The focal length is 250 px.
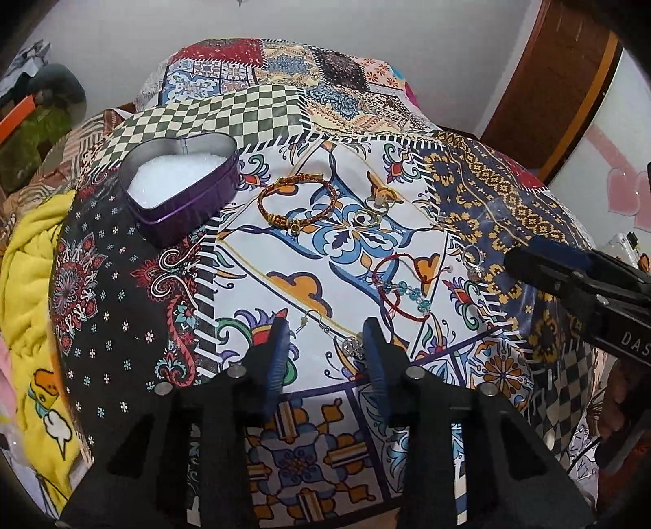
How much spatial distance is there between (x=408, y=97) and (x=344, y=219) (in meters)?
0.711

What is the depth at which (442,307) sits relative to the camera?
0.501ft

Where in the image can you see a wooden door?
(562, 81)

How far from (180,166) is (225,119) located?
0.277 feet

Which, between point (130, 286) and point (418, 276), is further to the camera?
point (418, 276)

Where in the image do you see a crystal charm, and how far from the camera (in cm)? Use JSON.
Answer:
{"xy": [352, 346], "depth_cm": 12.8}

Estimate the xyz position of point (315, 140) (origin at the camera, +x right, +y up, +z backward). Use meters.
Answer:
(-0.010, 0.108, -0.204)

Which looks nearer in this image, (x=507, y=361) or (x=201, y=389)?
(x=201, y=389)

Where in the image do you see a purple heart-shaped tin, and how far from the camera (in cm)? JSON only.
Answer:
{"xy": [183, 191], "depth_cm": 12.9}

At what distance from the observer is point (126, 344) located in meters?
0.099

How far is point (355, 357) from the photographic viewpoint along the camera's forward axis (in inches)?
4.91

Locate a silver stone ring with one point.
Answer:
(472, 265)

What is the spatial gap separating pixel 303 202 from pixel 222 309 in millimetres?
102

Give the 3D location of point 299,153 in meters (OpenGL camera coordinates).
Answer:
(-0.024, 0.094, -0.202)

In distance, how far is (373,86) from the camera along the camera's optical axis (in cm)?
56.5

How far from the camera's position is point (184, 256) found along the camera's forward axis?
13.9 centimetres

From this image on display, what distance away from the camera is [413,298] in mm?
152

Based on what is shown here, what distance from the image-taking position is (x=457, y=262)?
18.5 cm

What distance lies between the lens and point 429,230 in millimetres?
207

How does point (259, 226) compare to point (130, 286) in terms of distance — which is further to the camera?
point (259, 226)

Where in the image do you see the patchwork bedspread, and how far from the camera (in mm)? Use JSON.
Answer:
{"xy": [285, 285], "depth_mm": 141}

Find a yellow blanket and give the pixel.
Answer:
[29,285]

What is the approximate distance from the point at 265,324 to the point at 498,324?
167 millimetres
